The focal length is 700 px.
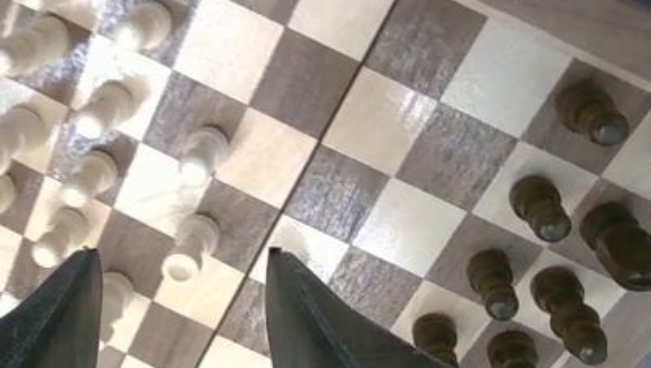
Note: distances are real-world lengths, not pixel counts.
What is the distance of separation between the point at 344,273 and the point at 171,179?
75 mm

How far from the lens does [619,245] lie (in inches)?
9.35

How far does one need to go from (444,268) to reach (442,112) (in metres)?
0.060

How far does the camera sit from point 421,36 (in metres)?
0.237

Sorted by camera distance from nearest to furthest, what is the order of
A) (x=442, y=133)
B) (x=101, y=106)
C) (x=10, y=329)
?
1. (x=10, y=329)
2. (x=101, y=106)
3. (x=442, y=133)

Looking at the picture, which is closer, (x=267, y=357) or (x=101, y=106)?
(x=101, y=106)

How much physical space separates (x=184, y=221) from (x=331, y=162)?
60 millimetres

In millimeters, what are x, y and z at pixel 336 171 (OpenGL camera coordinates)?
(3, 5, -255)

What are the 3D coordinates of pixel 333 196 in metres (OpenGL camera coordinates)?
(0.002, -0.005, -0.259)

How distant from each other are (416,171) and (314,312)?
0.506 feet

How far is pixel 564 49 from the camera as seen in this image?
0.783 feet

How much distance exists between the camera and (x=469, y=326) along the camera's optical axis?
0.915ft

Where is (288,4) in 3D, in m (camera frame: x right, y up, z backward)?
(-0.013, 0.060, -0.234)

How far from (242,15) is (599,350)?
0.155 metres

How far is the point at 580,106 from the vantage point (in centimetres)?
23.4

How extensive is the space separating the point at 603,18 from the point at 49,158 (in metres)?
0.196

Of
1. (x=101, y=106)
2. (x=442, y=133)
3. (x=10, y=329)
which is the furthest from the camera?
(x=442, y=133)

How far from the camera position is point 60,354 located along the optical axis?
9.3 cm

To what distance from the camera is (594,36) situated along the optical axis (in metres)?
0.237

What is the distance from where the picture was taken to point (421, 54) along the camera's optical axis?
240 millimetres

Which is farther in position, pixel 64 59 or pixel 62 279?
pixel 64 59

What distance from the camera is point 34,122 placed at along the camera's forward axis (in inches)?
9.76

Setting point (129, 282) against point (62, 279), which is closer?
point (62, 279)
